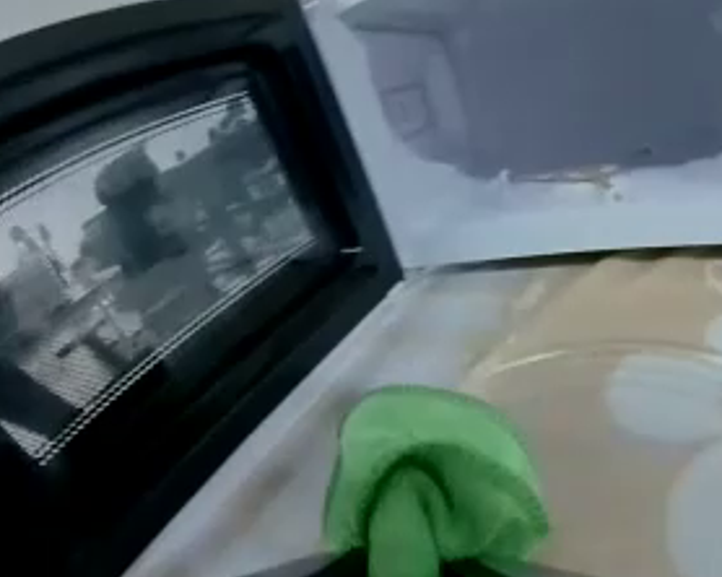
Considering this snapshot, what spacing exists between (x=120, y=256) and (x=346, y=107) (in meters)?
0.193

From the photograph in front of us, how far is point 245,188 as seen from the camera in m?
0.254

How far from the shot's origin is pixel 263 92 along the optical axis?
0.258 metres

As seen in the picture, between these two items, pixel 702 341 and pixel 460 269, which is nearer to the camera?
pixel 702 341

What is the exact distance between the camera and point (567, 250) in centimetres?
28.4

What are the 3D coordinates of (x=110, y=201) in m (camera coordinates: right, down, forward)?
(-0.132, -0.049, 0.195)

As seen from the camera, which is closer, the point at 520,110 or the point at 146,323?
the point at 146,323

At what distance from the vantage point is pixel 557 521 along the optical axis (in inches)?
4.76

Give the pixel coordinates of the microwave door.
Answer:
(63, 333)

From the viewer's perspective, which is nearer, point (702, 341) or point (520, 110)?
point (702, 341)

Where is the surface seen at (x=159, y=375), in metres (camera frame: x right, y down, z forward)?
(-0.112, 0.045, 0.203)

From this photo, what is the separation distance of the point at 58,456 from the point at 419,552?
18.2 cm

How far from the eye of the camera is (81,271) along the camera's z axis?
0.184 metres

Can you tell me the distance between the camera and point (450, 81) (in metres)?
0.462

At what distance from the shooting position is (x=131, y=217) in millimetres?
203

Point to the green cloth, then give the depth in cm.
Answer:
(409, 539), 8.5 cm

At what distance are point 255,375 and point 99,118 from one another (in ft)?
0.544

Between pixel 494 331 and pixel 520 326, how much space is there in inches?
0.71

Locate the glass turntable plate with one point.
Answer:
[702, 484]

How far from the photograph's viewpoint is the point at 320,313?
276 millimetres
